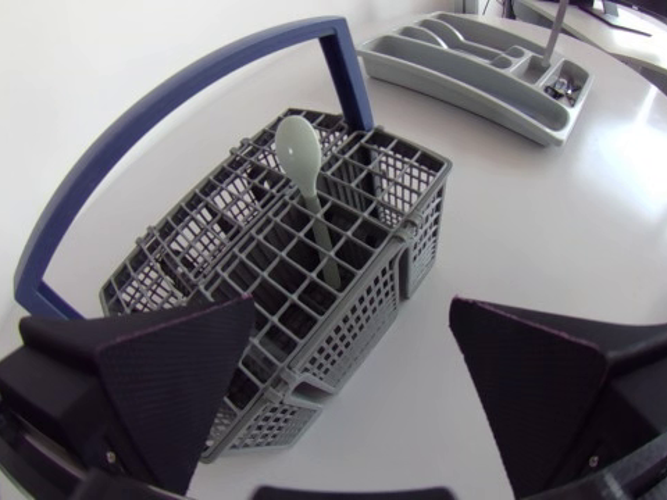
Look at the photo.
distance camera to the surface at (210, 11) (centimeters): 44.3
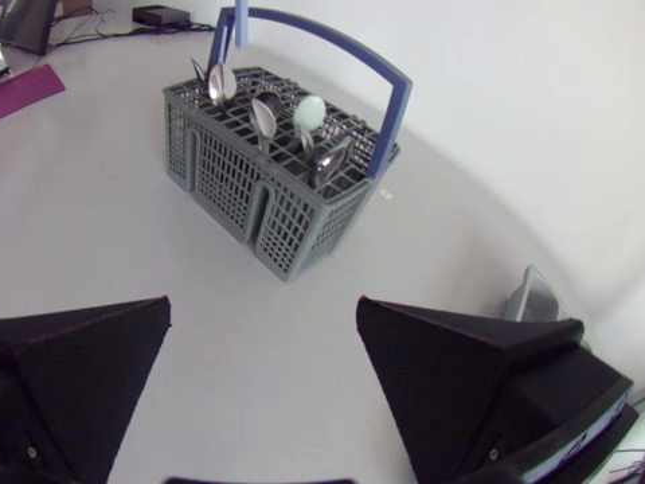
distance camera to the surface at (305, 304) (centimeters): 29.8
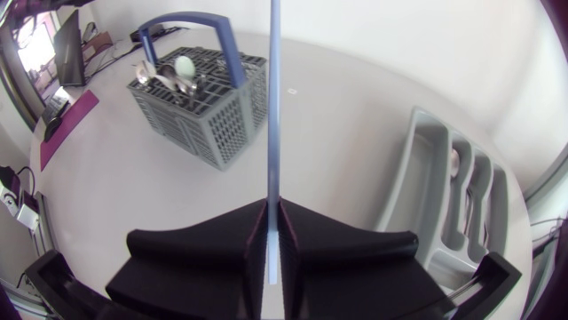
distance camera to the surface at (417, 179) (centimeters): 28.1
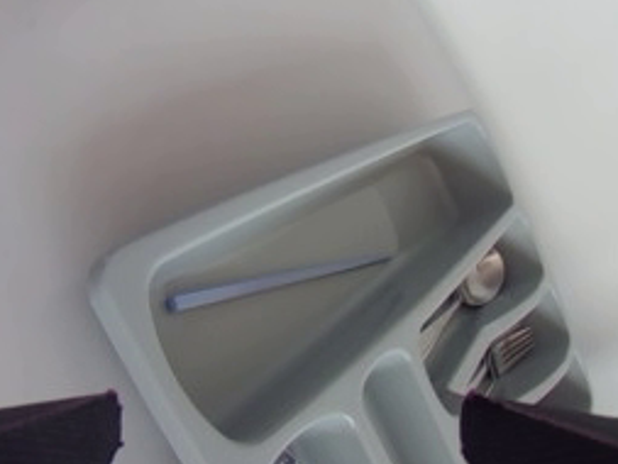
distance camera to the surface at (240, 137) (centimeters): 29.7
